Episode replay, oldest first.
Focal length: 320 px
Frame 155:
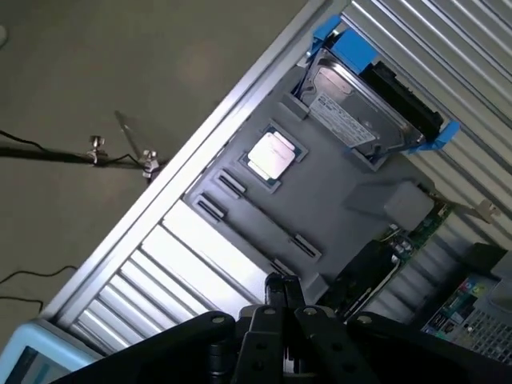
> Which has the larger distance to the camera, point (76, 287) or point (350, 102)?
point (76, 287)
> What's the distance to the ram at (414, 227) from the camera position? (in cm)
22.8
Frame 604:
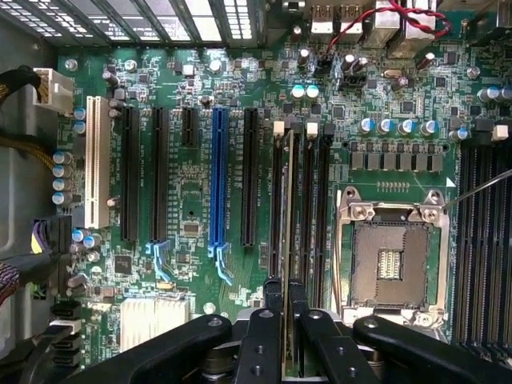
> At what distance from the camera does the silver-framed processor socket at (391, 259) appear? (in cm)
21.0
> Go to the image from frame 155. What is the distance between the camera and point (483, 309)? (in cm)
31.0
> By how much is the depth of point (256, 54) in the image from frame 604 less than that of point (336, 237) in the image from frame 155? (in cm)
15.1
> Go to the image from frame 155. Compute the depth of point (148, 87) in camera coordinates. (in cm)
121.1
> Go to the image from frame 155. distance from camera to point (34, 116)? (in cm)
121.6
